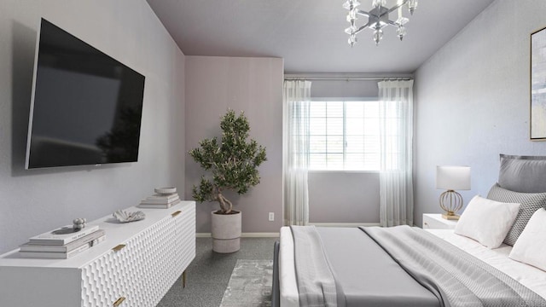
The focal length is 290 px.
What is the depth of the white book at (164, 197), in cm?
251.2
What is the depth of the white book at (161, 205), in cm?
245.7
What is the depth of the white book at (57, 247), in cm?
128.0
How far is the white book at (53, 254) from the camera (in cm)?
127.6
